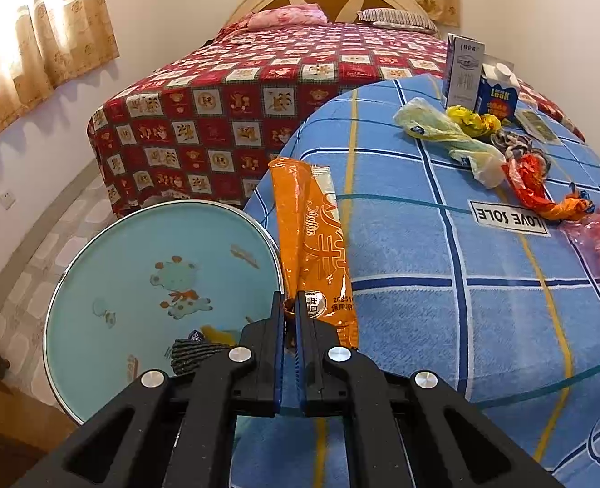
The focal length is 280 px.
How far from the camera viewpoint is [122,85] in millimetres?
1583

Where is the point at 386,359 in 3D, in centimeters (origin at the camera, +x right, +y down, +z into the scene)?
(4.8, 6.4, 14.2)

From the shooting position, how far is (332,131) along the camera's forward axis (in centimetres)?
29.9

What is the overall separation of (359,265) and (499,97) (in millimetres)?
412

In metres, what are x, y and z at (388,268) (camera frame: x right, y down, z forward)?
(0.055, 0.016, 0.168)

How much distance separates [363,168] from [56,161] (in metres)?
1.844

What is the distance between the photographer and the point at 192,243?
287 millimetres

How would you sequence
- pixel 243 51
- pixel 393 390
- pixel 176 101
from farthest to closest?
pixel 243 51, pixel 176 101, pixel 393 390

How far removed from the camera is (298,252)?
0.143m

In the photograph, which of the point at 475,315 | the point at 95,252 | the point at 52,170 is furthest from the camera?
the point at 52,170

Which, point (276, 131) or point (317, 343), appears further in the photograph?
point (276, 131)

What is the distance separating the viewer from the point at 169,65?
98.0 centimetres

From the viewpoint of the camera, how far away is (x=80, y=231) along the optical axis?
1.149 metres

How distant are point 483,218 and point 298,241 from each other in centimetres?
17.0

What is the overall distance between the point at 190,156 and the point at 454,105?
750 mm

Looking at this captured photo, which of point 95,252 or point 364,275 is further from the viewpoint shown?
point 95,252

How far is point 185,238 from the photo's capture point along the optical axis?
0.282 m

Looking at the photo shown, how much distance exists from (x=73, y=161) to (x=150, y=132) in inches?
44.99

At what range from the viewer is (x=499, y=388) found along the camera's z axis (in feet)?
0.370

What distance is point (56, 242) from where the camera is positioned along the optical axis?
1.105 meters

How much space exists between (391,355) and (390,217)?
0.098 metres

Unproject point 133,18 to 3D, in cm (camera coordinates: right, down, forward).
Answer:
(-134.7, -183.5, 141.1)

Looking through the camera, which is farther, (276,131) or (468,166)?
(276,131)
